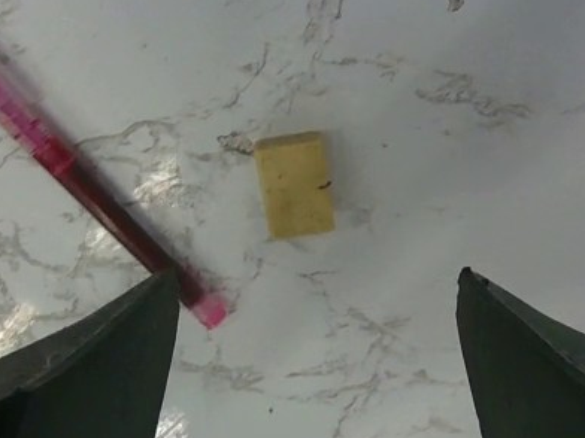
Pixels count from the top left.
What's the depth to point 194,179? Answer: It's 20.0 centimeters away.
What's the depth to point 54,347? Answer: It's 10.0 centimeters away.
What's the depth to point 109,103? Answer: It's 18.8 centimeters away.
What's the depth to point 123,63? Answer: It's 18.3 centimeters away.
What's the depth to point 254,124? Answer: It's 19.2 centimeters away.
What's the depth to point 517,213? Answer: It's 20.8 centimeters away.
